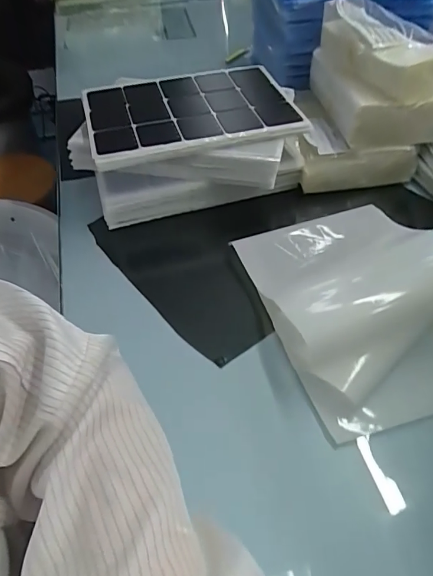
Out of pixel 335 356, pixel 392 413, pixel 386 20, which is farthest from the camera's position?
pixel 386 20

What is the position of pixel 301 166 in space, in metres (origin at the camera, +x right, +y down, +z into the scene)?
(0.114, -0.162, 0.588)

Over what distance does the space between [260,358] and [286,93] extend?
1.359 ft

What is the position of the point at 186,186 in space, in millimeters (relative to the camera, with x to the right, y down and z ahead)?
(-39, -132, 571)

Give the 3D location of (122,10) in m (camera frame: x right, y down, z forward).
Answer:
(-0.265, -0.788, 1.249)

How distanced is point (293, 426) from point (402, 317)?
0.536 feet

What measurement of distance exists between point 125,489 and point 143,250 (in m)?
0.42

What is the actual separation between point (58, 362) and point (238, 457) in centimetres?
29.1

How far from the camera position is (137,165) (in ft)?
1.78

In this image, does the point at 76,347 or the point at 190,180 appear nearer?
the point at 76,347

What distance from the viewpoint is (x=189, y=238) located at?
0.63 metres

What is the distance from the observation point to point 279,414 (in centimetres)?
47.0

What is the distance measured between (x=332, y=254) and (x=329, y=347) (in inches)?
5.47

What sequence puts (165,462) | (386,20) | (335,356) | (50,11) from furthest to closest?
(50,11), (386,20), (335,356), (165,462)

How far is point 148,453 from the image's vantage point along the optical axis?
27.3cm

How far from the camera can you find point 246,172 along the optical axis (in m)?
0.55

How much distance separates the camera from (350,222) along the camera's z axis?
54.1cm

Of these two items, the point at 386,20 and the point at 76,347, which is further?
the point at 386,20

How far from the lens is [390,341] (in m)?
0.40

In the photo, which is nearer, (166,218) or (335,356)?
(335,356)

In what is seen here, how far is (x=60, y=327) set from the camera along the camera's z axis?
11.73 inches

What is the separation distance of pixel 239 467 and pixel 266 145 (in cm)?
38.8

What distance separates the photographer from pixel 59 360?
0.28 m
